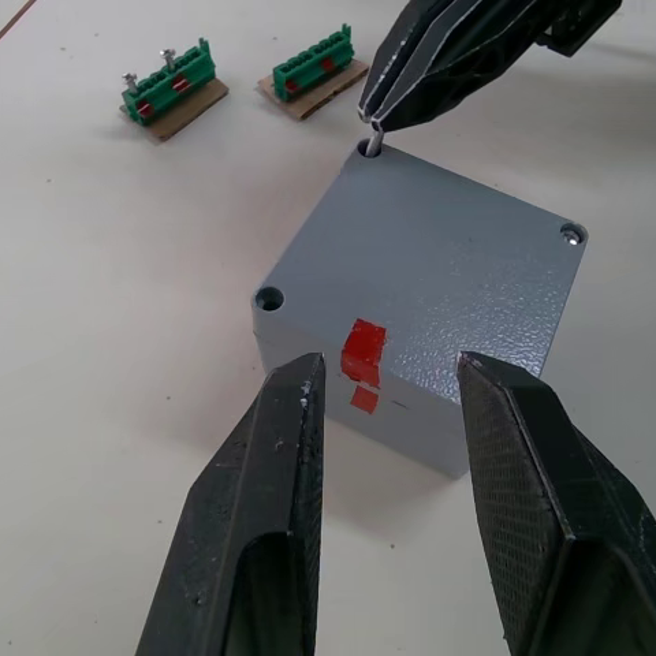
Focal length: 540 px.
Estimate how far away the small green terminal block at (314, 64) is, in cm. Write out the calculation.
True span ≈ 1.5 cm
Edge pixels: (306, 50), (324, 80)
Span in the image = √((324 − 306)² + (80 − 50)²) = 35 px
Distance from the camera = focal length × true span ÷ span in the image = 540 × 1.5 ÷ 35 = 23.1 cm
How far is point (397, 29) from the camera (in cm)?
15.1
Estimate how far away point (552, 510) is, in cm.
6.0
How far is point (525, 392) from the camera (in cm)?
7.6
